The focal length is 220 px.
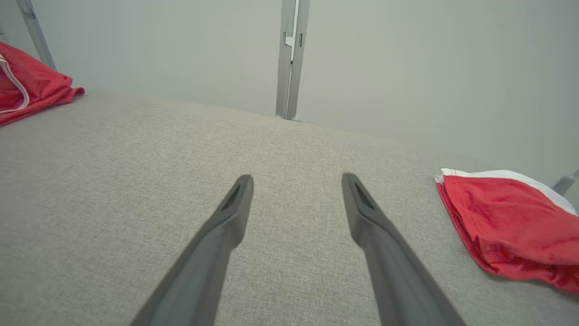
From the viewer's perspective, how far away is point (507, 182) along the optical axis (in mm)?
275

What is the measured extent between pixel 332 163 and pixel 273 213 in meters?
0.133

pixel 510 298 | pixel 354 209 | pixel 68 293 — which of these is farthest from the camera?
pixel 510 298

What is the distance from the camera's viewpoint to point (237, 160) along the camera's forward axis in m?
0.307

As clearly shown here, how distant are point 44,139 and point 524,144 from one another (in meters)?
1.167

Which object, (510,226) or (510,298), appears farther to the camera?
(510,226)

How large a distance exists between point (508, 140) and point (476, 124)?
0.395 ft

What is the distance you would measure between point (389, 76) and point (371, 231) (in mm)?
714

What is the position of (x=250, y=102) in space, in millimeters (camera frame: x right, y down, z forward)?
(-135, -213, 800)

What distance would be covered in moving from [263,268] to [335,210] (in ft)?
0.341

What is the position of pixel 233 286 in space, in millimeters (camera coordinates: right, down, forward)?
(-45, 101, 179)

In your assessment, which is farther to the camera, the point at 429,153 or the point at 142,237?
the point at 429,153

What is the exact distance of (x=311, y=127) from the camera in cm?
45.6

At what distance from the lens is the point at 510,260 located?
0.205 metres

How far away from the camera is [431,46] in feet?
1.986

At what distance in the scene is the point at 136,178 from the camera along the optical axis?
0.855 ft

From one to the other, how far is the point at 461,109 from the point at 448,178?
51.2 cm

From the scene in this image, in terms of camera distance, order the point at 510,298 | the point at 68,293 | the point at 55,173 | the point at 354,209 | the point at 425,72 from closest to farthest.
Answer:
the point at 354,209 → the point at 68,293 → the point at 510,298 → the point at 55,173 → the point at 425,72

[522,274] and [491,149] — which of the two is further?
[491,149]

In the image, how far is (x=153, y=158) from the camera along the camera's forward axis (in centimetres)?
29.3

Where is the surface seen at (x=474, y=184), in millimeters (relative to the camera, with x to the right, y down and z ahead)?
(248, 30, 290)

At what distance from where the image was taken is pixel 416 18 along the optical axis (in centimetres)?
58.1

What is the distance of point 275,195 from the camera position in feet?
0.854
